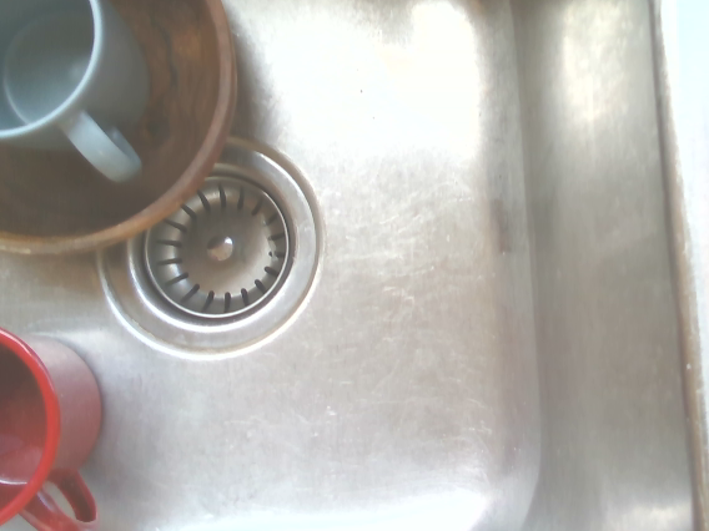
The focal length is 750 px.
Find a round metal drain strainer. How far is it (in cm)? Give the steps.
Location: (215, 257)
Edges: (168, 301), (277, 205)
Span in the image = √((277 − 168)² + (301 − 205)²) = 145 px
Physical span ≈ 7.7 cm
Depth = focal length × physical span ÷ span in the image = 750 × 7.7 ÷ 145 = 39.8 cm
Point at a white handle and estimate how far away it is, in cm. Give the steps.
Location: (106, 150)
Edges: (73, 116), (134, 176)
Span in the image = √((134 − 73)² + (176 − 116)²) = 86 px
Physical span ≈ 3.9 cm
Depth = focal length × physical span ÷ span in the image = 750 × 3.9 ÷ 86 = 34.0 cm
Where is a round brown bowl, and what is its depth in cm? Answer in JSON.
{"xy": [59, 207], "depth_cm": 38.8}
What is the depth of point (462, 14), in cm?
41.4
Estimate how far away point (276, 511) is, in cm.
38.8
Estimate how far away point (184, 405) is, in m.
0.395
